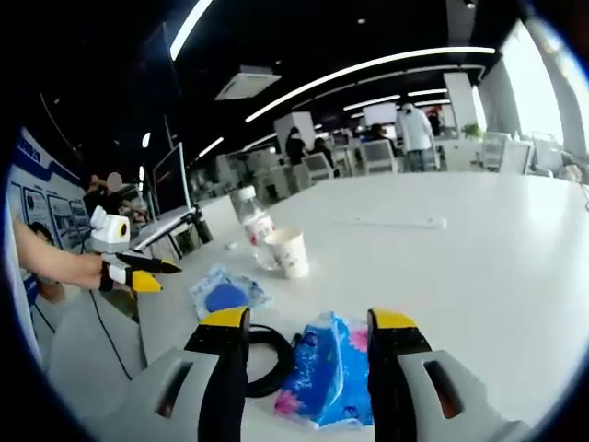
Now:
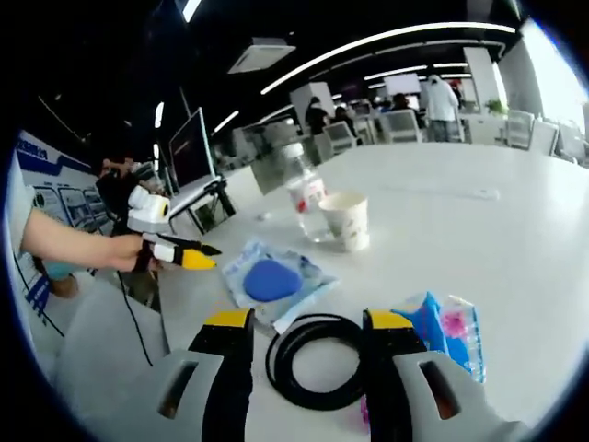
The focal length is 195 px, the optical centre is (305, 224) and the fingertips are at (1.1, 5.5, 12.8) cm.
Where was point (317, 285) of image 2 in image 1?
[257, 304]
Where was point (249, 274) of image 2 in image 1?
[210, 294]
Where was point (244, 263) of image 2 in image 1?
[208, 285]
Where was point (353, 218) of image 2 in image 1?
[289, 251]
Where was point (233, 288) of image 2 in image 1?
[197, 305]
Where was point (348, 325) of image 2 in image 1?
[275, 334]
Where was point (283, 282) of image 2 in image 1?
[235, 301]
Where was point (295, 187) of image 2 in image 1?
[249, 223]
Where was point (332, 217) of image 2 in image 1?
[274, 250]
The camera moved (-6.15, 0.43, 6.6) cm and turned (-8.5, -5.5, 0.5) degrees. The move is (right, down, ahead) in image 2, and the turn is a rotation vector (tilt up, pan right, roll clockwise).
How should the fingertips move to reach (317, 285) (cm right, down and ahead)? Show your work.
Match in image 1: (257, 304)
Lens distortion: too large to triangulate
Depth by eye ≈ 24.2 cm
Right of the camera ≈ 1.5 cm
Down from the camera ≈ 7.9 cm
From the fingertips = (right, down, depth) - fingertips = (1.5, 7.9, 24.2) - (1.1, 5.5, 12.8) = (0.4, 2.4, 11.4) cm
Between the fingers? no
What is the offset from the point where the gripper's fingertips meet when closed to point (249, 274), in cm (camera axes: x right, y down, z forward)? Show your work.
Match in image 1: (210, 294)
Lens distortion: too large to triangulate
Depth by eye ≈ 30.9 cm
Right of the camera ≈ -9.3 cm
Down from the camera ≈ 8.4 cm
From the fingertips = (right, down, depth) - fingertips = (-9.3, 8.4, 30.9) - (1.1, 5.5, 12.8) = (-10.4, 2.9, 18.1) cm
Between the fingers? no
